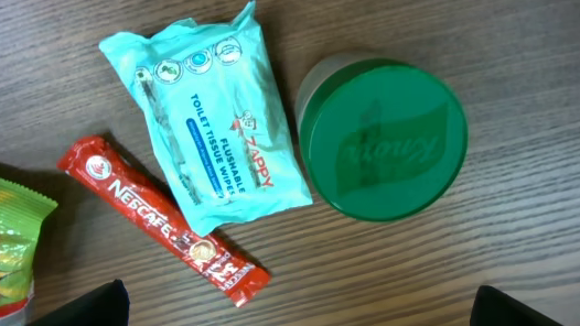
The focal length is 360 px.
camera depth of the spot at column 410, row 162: 14.4 centimeters
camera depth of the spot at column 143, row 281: 26.1 centimeters
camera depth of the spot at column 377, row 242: 25.5 centimeters
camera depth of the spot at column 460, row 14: 20.4 centimeters
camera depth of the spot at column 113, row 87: 21.4 centimeters
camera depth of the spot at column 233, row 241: 25.0 centimeters
